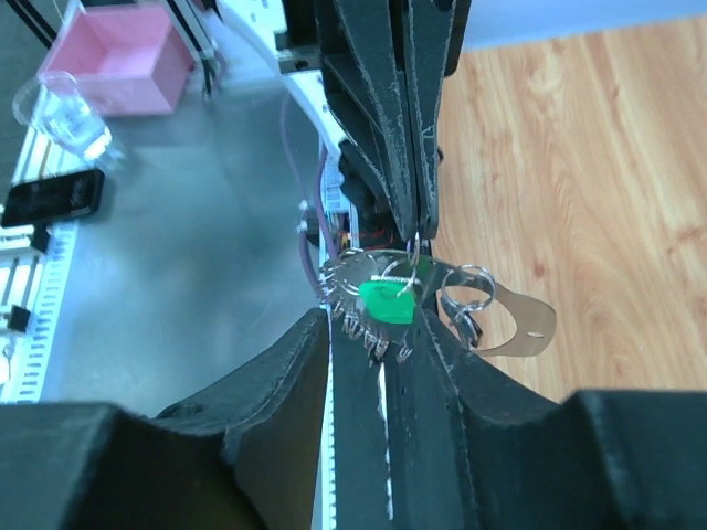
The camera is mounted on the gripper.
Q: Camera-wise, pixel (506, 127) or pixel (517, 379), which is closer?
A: Pixel (517, 379) is closer to the camera.
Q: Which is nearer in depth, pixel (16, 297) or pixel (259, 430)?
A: Should be pixel (259, 430).
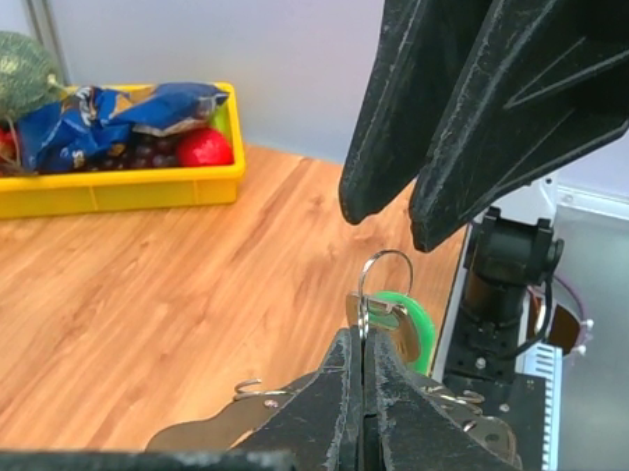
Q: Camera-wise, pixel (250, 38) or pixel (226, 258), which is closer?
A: Pixel (226, 258) is closer to the camera.
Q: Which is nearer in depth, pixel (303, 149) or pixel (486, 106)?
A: Should be pixel (486, 106).
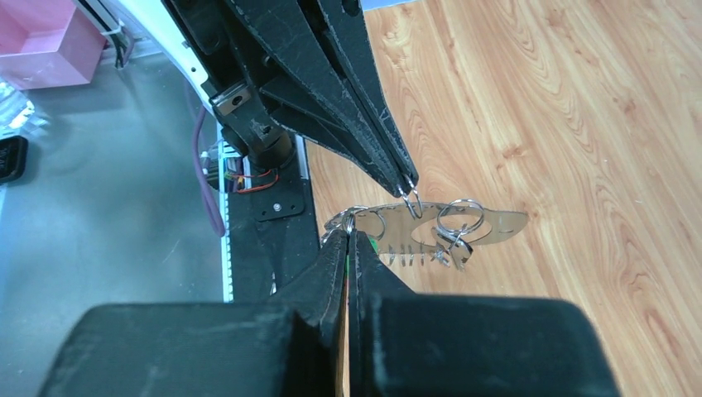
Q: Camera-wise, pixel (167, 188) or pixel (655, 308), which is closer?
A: Pixel (655, 308) is closer to the camera.
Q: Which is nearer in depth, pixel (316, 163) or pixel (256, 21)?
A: Should be pixel (256, 21).
